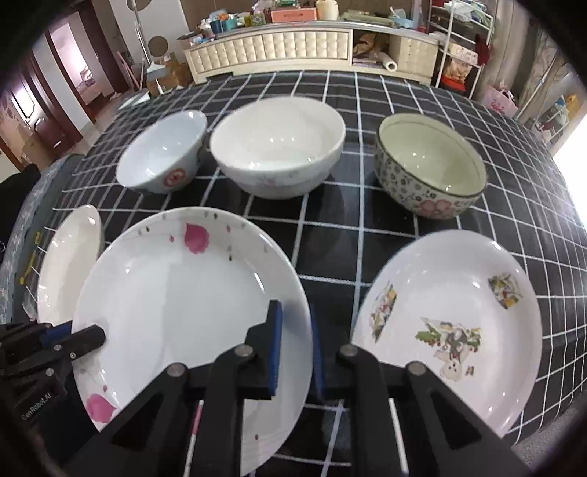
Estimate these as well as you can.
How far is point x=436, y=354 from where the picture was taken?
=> about 125mm
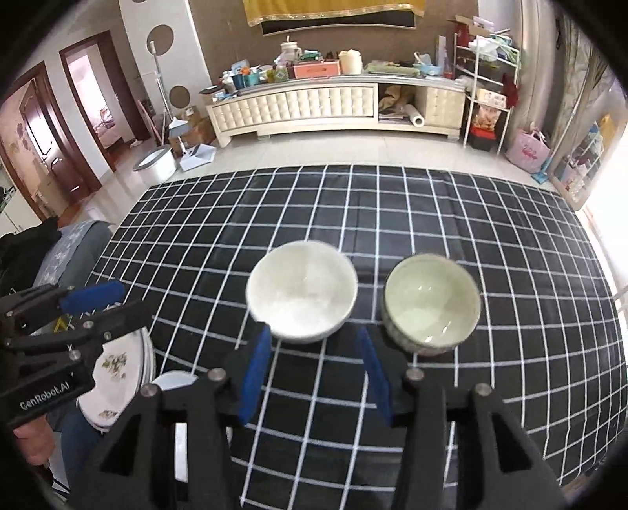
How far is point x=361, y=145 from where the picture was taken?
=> about 1306mm
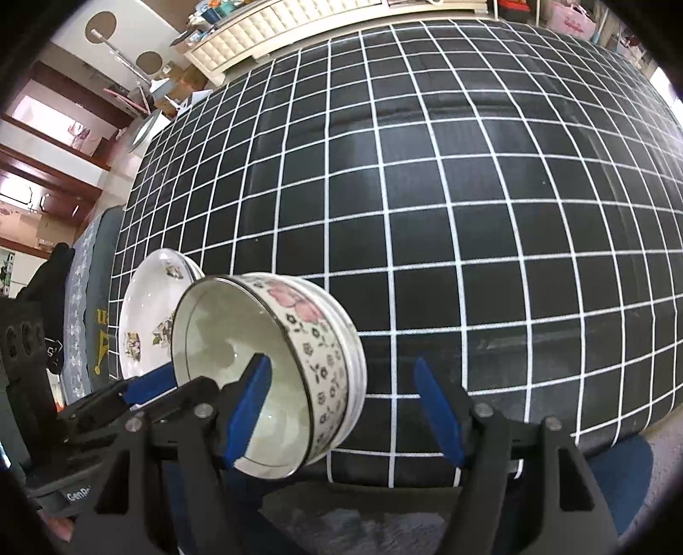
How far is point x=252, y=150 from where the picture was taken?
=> about 265mm
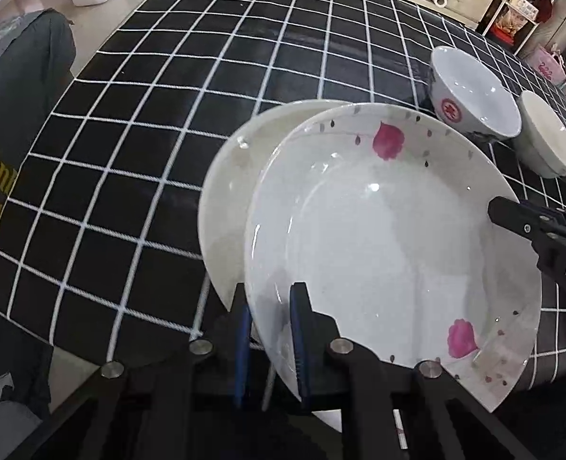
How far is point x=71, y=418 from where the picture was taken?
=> about 45mm
